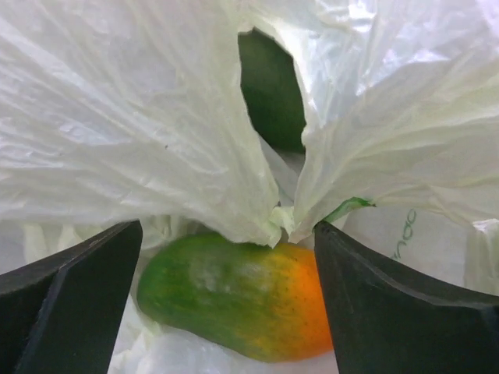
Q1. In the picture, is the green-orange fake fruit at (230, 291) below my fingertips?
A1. yes

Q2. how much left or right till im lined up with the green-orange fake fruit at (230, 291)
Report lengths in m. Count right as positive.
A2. +0.002

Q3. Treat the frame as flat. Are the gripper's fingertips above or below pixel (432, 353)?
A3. above

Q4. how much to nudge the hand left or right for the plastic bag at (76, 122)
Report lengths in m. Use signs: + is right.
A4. -0.057

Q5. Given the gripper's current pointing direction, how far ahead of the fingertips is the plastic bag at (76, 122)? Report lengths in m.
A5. 0.020

